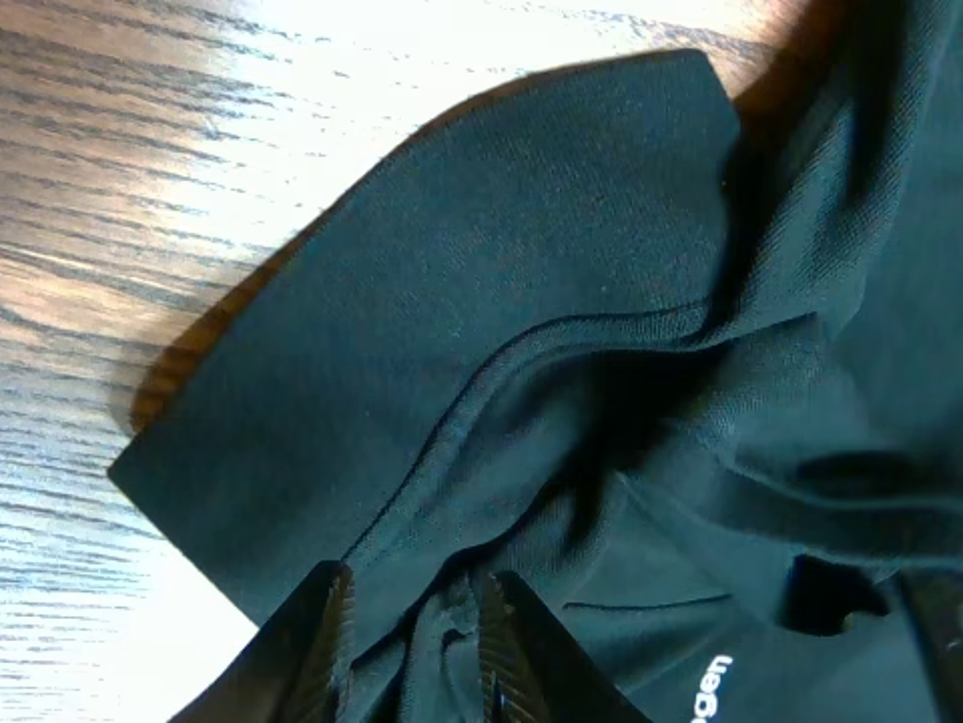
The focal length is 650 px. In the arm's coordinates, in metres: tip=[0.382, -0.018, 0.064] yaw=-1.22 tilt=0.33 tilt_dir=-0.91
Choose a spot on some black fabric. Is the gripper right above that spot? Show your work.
Black fabric: at (630, 362)
Where the gripper would land: (335, 419)
Error right in the picture ≈ 0.072 m
Error up in the picture ≈ 0.010 m
Picture right, in the arm's axes = (cos(yaw), sin(yaw)) = (cos(-1.22), sin(-1.22)) = (0.344, -0.939)
Picture up, in the arm's axes = (-sin(yaw), cos(yaw)) = (0.939, 0.344)
Move = error right × picture right + error up × picture up = 0.072 × (0.344, -0.939) + 0.010 × (0.939, 0.344) = (0.034, -0.064) m
Goal = tip + move = (0.382, -0.018) + (0.034, -0.064) = (0.416, -0.082) m
Distance to move = √(0.034² + (-0.064)²) = 0.072 m
Lined up (within 0.02 m)? 0.072 ≥ 0.02, so no
